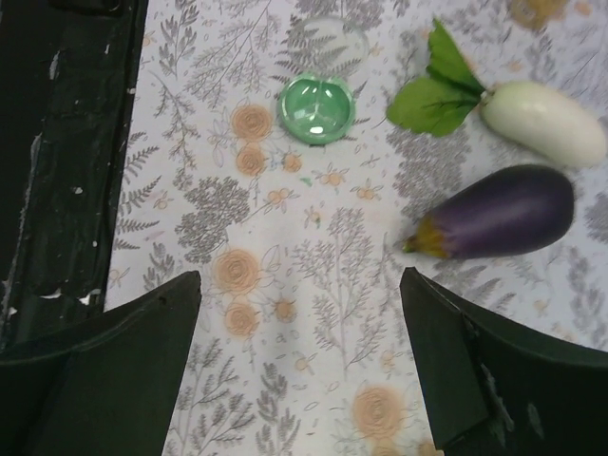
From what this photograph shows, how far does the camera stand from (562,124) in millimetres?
345

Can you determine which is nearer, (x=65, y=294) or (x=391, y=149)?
(x=65, y=294)

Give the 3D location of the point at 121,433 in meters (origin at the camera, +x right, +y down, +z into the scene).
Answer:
(-0.043, 0.047, 0.086)

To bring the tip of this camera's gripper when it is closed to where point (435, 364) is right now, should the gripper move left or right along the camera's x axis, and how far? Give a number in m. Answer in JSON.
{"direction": "right", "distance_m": 0.041}

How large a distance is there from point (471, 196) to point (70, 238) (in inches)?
13.73

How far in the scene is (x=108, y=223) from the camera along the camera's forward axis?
0.33m

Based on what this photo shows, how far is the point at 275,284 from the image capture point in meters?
0.33

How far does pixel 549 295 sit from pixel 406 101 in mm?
238

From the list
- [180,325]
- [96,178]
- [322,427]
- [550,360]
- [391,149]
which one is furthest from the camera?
[391,149]

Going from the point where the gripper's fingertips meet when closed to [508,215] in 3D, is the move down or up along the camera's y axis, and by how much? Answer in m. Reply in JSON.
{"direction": "up", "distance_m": 0.033}

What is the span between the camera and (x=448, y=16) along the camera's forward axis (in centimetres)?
42.3

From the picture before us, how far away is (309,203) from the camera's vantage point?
352 millimetres

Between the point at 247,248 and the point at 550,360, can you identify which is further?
the point at 247,248

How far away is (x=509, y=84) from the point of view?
364 mm

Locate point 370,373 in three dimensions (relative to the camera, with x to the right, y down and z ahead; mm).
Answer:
(57, 123, 323)

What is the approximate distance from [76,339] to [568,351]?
10.3cm

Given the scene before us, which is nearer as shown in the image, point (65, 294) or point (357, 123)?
point (65, 294)

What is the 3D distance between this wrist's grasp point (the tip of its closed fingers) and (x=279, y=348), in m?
0.19

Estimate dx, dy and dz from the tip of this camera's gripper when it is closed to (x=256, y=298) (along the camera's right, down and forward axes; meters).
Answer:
(-0.040, 0.039, 0.177)

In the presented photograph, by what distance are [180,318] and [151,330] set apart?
0.02m

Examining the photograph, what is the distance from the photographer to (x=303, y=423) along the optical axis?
30.8 cm

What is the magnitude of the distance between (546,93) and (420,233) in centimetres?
18.8

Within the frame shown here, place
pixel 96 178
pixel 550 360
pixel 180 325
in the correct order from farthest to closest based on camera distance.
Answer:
pixel 96 178 → pixel 180 325 → pixel 550 360

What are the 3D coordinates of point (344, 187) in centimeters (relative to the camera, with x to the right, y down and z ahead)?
(3.9, -4.3, 36.0)

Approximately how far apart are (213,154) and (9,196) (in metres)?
0.18

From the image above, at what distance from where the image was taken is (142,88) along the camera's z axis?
35.9 cm

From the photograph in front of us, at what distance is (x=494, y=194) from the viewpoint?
310 millimetres
